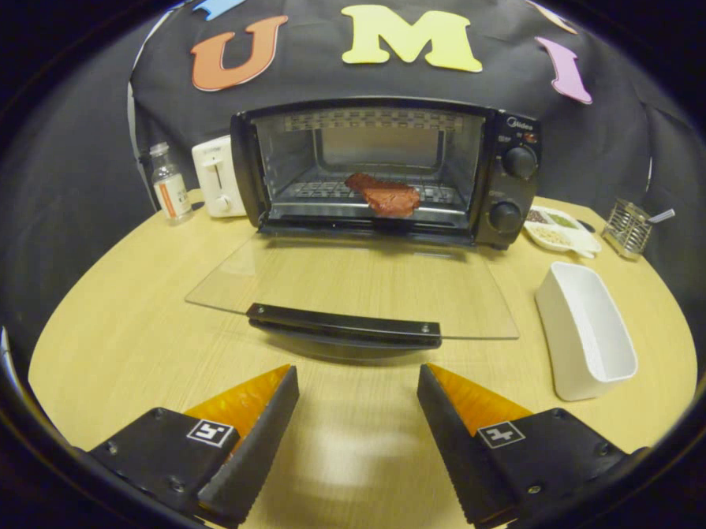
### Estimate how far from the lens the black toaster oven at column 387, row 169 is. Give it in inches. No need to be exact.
18 inches.

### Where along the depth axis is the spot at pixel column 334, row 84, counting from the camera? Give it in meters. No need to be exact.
0.47 meters.

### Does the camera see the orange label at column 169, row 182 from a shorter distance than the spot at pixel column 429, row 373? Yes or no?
No.

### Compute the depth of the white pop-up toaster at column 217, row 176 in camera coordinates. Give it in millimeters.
349 millimeters.

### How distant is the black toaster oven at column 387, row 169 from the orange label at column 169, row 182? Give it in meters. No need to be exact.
0.43 meters.

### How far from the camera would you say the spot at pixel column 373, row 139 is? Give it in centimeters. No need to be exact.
43 centimeters.

